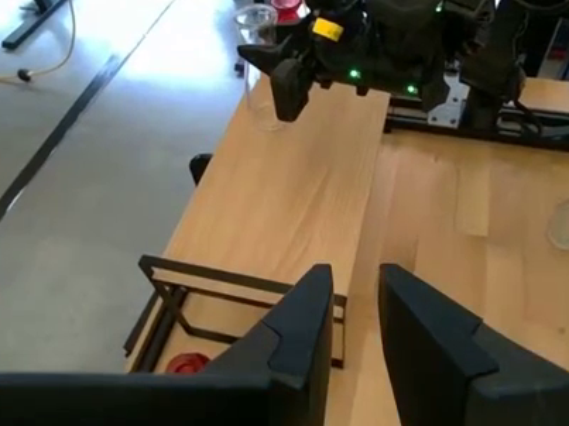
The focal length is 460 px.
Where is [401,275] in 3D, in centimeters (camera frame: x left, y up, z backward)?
(-2.5, -1.3, -9.7)

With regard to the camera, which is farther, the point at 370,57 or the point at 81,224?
the point at 81,224

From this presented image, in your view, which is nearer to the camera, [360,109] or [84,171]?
[360,109]

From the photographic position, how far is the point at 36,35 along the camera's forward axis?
2646 mm

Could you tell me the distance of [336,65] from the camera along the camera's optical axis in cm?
45.0

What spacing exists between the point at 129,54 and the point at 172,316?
2.21m

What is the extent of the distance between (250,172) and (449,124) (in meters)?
0.38

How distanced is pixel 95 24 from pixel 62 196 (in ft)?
4.28

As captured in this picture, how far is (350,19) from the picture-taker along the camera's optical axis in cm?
41.8

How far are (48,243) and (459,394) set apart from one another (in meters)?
1.91

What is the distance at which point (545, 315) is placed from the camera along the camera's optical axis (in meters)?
0.55

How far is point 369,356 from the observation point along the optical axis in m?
0.55

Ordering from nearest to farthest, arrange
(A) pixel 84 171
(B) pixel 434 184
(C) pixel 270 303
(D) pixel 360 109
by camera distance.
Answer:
(C) pixel 270 303, (D) pixel 360 109, (B) pixel 434 184, (A) pixel 84 171

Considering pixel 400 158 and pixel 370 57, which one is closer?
pixel 370 57

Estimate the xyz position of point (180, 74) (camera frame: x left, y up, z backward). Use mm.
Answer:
(520, 698, -2303)

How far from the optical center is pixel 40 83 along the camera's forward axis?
7.759ft

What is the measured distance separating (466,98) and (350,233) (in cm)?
38.9

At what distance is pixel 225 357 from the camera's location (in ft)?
0.20

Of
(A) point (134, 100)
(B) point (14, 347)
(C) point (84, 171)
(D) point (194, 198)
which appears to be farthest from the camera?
(A) point (134, 100)

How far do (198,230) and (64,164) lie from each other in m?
1.74

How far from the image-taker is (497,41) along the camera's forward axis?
0.60 meters

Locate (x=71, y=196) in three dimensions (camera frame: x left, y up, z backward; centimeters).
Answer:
(85.4, 6.7, -188.1)

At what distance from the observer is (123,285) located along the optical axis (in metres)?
1.60
